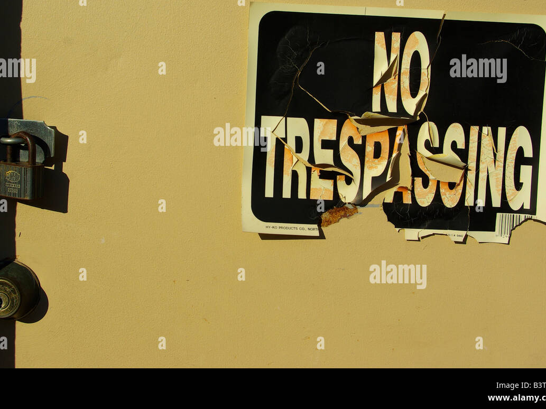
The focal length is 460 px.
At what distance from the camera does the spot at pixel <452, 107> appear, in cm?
around 47.4 cm
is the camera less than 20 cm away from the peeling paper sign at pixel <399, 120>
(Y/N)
N
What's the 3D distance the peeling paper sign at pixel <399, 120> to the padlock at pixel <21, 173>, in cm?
around 37.9 cm
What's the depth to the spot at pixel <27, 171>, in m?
around 0.445 m
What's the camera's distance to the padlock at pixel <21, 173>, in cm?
around 44.5 cm
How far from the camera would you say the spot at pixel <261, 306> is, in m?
around 0.486 m
